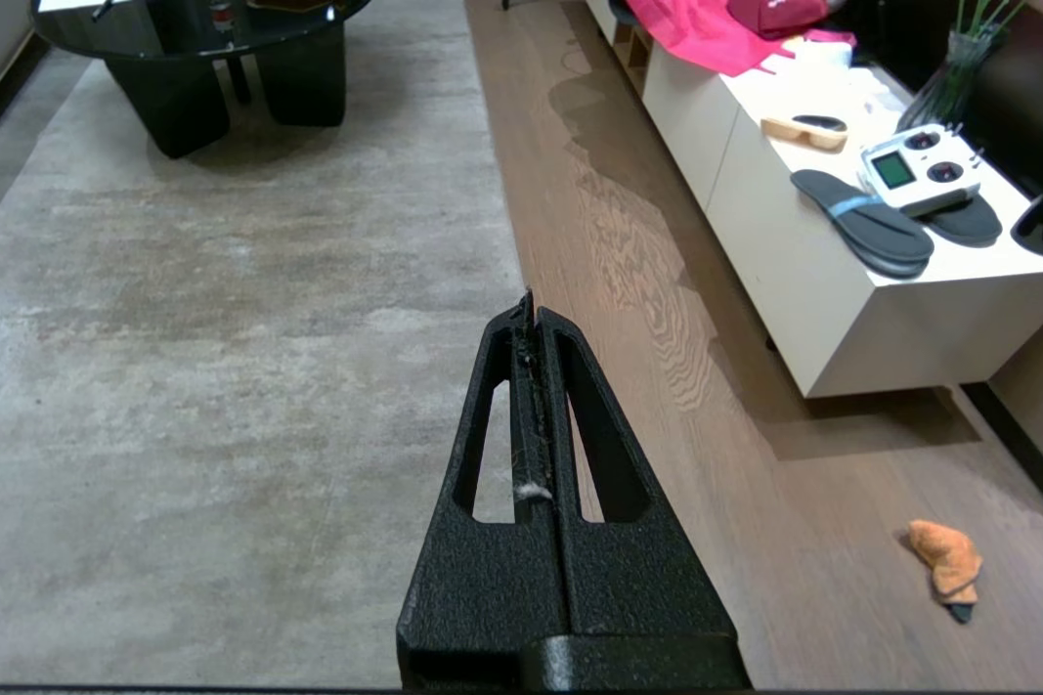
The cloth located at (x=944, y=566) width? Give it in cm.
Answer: 8.7
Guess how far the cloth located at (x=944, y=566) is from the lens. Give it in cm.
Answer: 106.6
